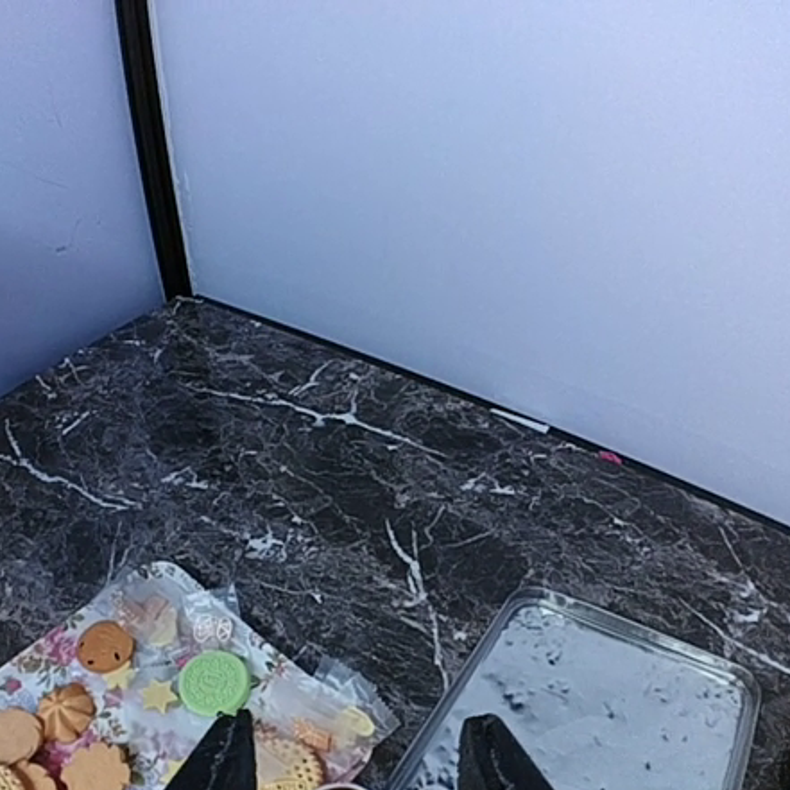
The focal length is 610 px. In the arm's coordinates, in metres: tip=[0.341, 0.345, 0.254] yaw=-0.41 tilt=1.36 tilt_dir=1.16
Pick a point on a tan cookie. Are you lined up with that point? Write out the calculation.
Tan cookie: at (11, 733)
Where the gripper would land if lowered vertically: below the image
Error right in the image ≈ -0.211 m
Error up in the image ≈ 0.085 m
Image right, in the arm's axes = (cos(yaw), sin(yaw)) = (cos(-0.41), sin(-0.41)) = (0.917, -0.399)
Image up, in the arm's axes = (-sin(yaw), cos(yaw)) = (0.399, 0.917)
Move = error right · image right + error up · image up = -0.211 · (0.917, -0.399) + 0.085 · (0.399, 0.917) = (-0.160, 0.162) m
Goal = tip + move = (0.341, 0.345) + (-0.160, 0.162) = (0.181, 0.507) m
Length of the move = √((-0.160)² + 0.162²) = 0.228 m
Lined up (within 0.02 m)? 0.228 ≥ 0.02, so no
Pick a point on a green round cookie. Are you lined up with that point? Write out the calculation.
Green round cookie: at (215, 679)
Where the gripper would land if lowered vertically: below the image
Error right in the image ≈ -0.089 m
Error up in the image ≈ 0.140 m
Image right, in the arm's axes = (cos(yaw), sin(yaw)) = (cos(-0.41), sin(-0.41)) = (0.917, -0.399)
Image up, in the arm's axes = (-sin(yaw), cos(yaw)) = (0.399, 0.917)
Move = error right · image right + error up · image up = -0.089 · (0.917, -0.399) + 0.140 · (0.399, 0.917) = (-0.026, 0.164) m
Goal = tip + move = (0.341, 0.345) + (-0.026, 0.164) = (0.315, 0.509) m
Length of the move = √((-0.026)² + 0.164²) = 0.166 m
Lined up (within 0.02 m)? 0.166 ≥ 0.02, so no
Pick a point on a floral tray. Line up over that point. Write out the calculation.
Floral tray: at (154, 738)
Where the gripper would land if lowered vertically: below the image
Error right in the image ≈ -0.124 m
Error up in the image ≈ 0.101 m
Image right, in the arm's axes = (cos(yaw), sin(yaw)) = (cos(-0.41), sin(-0.41)) = (0.917, -0.399)
Image up, in the arm's axes = (-sin(yaw), cos(yaw)) = (0.399, 0.917)
Move = error right · image right + error up · image up = -0.124 · (0.917, -0.399) + 0.101 · (0.399, 0.917) = (-0.073, 0.142) m
Goal = tip + move = (0.341, 0.345) + (-0.073, 0.142) = (0.268, 0.487) m
Length of the move = √((-0.073)² + 0.142²) = 0.160 m
Lined up before moving (within 0.02 m)? 0.160 ≥ 0.02, so no
